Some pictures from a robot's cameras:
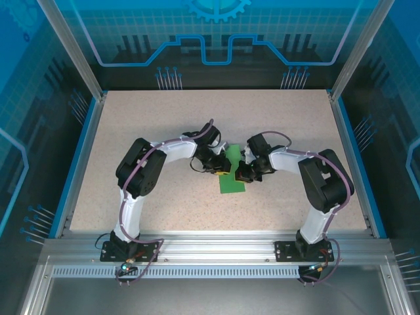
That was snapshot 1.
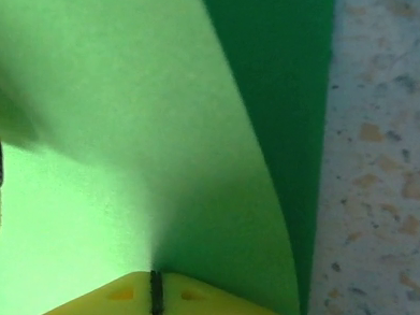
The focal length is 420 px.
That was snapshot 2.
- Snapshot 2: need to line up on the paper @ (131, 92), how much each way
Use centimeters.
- 0.6 cm left and 4.6 cm up, then it's aligned.
